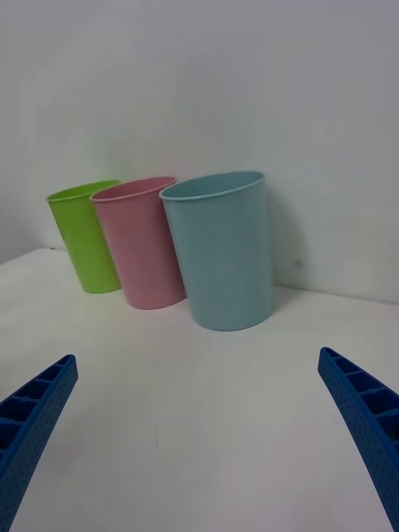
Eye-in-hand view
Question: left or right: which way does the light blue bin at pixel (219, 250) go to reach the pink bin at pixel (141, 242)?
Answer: left

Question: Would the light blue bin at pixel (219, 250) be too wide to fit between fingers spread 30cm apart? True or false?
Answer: false

